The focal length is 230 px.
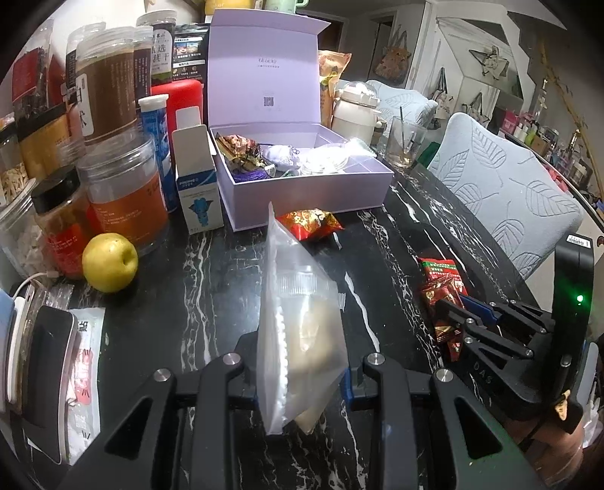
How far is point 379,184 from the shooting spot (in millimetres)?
297

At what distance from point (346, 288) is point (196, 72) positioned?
41.9 centimetres

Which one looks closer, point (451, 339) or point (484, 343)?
point (484, 343)

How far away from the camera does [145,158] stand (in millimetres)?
157

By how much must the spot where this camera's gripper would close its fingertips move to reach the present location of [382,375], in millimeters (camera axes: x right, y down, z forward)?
(28, 6, -64)

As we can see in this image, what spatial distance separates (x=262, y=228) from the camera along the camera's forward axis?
0.851 ft

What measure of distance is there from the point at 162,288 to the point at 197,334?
5.9cm

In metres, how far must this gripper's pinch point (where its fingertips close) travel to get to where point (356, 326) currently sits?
0.080

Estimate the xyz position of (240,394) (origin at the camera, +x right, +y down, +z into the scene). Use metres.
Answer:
(-0.019, 0.044, 0.062)

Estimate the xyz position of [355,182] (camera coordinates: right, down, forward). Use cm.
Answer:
(6.9, -9.1, 27.5)

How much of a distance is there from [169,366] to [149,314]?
2.06 inches

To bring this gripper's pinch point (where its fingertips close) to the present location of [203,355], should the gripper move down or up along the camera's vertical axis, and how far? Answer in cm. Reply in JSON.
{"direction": "down", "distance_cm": 4.1}

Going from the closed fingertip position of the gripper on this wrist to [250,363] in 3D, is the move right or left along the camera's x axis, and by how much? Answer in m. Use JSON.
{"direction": "left", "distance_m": 0.018}

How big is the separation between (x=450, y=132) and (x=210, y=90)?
59.0cm

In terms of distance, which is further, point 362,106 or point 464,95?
point 464,95

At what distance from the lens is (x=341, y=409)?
137 mm

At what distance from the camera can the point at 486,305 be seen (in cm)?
15.9

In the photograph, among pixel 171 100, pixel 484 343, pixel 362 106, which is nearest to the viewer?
pixel 484 343

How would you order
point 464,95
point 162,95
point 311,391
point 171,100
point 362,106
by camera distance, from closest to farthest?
point 311,391 → point 162,95 → point 171,100 → point 362,106 → point 464,95

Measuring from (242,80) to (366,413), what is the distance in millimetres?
491

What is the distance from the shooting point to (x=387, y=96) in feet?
2.403

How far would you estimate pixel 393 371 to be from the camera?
6.8 centimetres

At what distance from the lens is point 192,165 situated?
183 mm

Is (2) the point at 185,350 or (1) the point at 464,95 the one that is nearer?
(2) the point at 185,350

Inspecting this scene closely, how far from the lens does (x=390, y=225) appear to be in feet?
0.990

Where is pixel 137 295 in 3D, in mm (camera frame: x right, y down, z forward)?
(-151, 38, 172)

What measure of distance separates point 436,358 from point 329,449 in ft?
0.409
